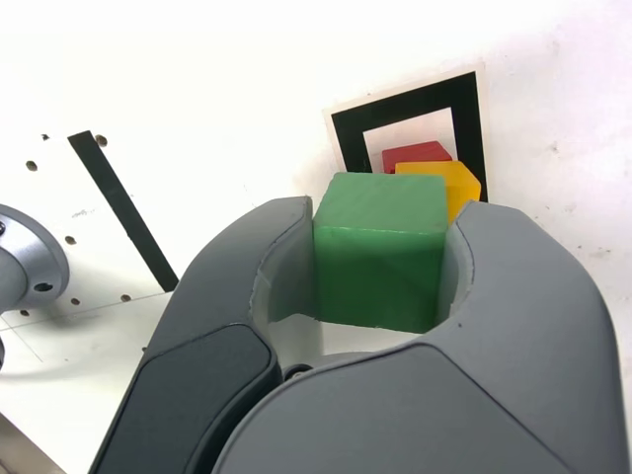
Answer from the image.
Q: How far is the red cube seen at (415, 155) from where the picture was taken (inches)? Leave out the unit.
A: 10.2
Q: How far is the surface at (138, 291) from where the picture was taken (inches)? Leave out the unit.
A: 13.9
Q: How far is the surface at (463, 348) from where the picture was taken (inches)? Leave out the unit.
A: 2.4
Q: How far is the surface at (322, 48) from where the picture was taken (inches)? Leave out the unit.
A: 9.7
Q: How far is the surface at (154, 412) from where the picture was taken (inches)? Leave out the unit.
A: 2.4
